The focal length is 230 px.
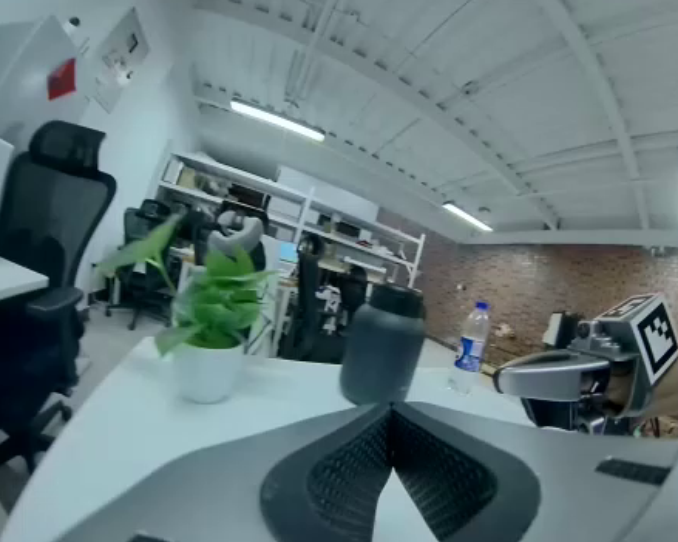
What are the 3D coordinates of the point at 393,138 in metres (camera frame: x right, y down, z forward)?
(0.703, -1.890, 2.987)

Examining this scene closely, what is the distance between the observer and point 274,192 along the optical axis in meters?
3.570

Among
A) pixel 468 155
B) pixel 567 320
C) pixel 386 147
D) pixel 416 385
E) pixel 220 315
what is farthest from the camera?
pixel 386 147

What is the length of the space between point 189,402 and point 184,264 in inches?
80.09

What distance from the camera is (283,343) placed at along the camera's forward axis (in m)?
1.436

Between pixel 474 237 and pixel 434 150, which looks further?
pixel 474 237

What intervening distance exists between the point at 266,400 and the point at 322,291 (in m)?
3.246

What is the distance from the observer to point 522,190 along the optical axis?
261.7 centimetres

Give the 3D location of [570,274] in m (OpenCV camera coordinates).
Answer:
(3.889, 0.005, 2.771)

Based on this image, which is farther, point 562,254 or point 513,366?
point 562,254

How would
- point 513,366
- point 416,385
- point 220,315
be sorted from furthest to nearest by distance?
point 416,385, point 220,315, point 513,366

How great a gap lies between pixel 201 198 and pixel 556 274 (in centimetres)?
579.3

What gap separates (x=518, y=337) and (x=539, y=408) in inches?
180.09

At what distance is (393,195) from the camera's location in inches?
175.10

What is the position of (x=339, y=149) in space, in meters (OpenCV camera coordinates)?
(-0.046, -1.918, 3.475)

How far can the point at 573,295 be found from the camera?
2650 mm

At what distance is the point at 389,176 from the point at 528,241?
296.3 cm

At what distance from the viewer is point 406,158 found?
3374mm

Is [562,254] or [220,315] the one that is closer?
[220,315]

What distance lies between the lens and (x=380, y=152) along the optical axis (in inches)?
136.14

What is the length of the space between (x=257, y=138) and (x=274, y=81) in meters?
1.287

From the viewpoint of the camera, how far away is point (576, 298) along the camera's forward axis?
2.590m

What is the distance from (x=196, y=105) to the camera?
2915mm
